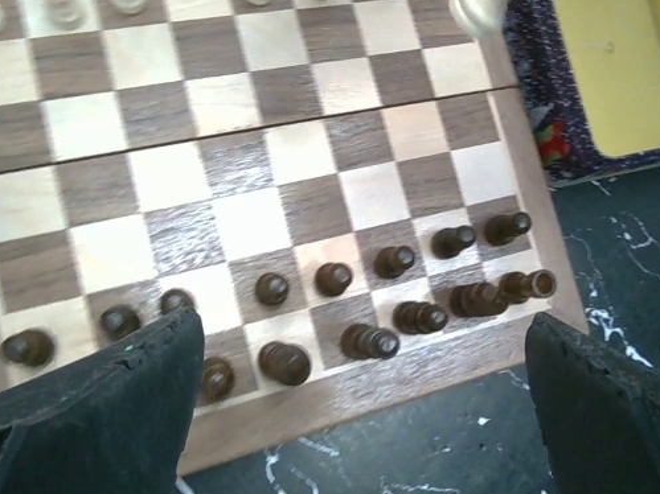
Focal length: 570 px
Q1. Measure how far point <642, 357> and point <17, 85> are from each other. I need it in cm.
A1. 35.6 cm.

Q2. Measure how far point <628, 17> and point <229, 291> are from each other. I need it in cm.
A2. 30.9 cm.

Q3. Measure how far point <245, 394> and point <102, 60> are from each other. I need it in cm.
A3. 16.4 cm.

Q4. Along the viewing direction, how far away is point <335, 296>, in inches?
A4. 10.4 in.

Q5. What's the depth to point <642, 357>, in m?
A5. 0.326 m.

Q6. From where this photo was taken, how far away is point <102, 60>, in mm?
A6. 267 mm.

